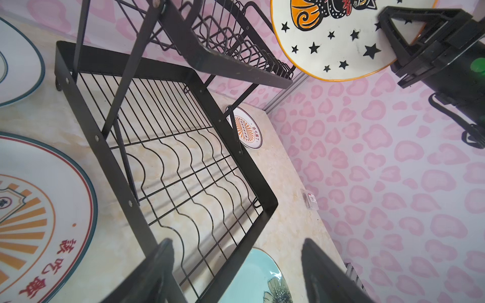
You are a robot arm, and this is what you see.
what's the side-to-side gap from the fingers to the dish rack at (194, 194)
Best guess: 7.8 cm to the left.
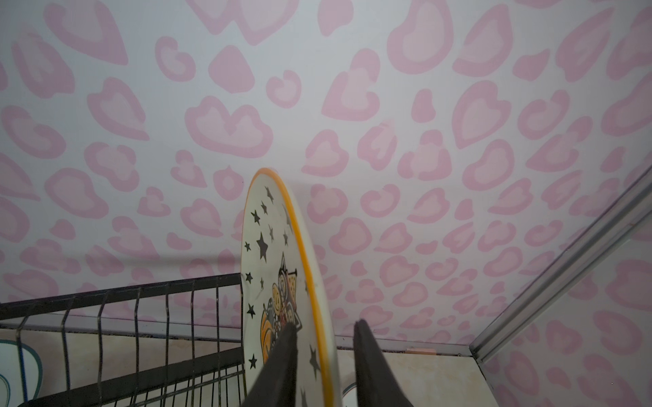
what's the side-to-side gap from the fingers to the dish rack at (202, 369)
Best guess: 18.9 cm to the left.
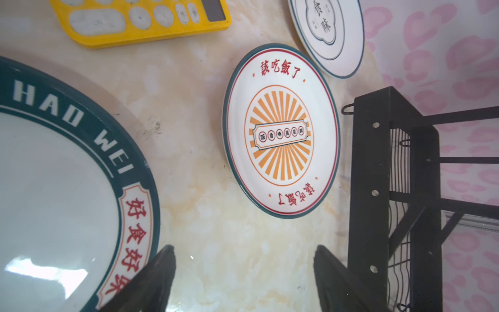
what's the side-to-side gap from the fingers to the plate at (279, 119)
Best guess: 5.1 cm to the right.
